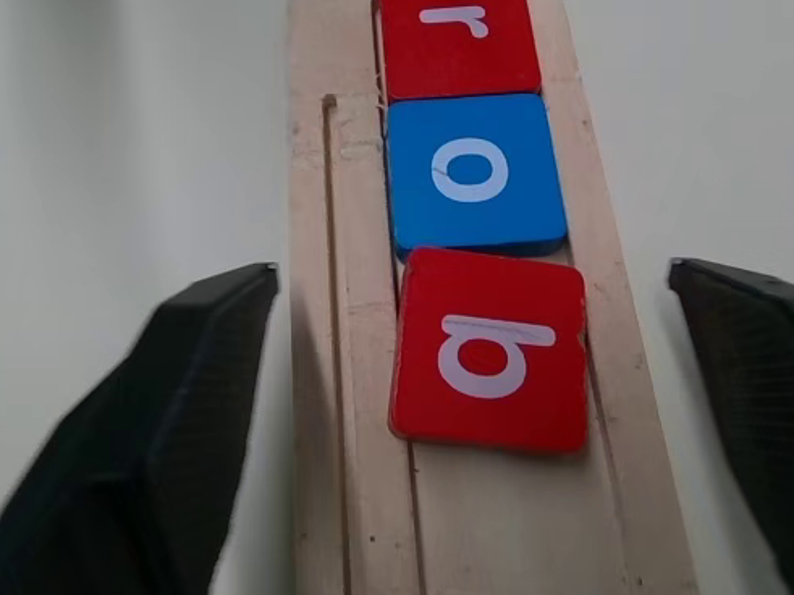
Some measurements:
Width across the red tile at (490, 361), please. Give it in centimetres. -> 2.9 centimeters
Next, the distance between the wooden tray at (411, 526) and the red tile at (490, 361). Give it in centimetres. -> 2.7 centimeters
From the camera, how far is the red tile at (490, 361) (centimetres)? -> 10.0 centimeters
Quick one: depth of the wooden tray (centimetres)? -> 9.4 centimeters
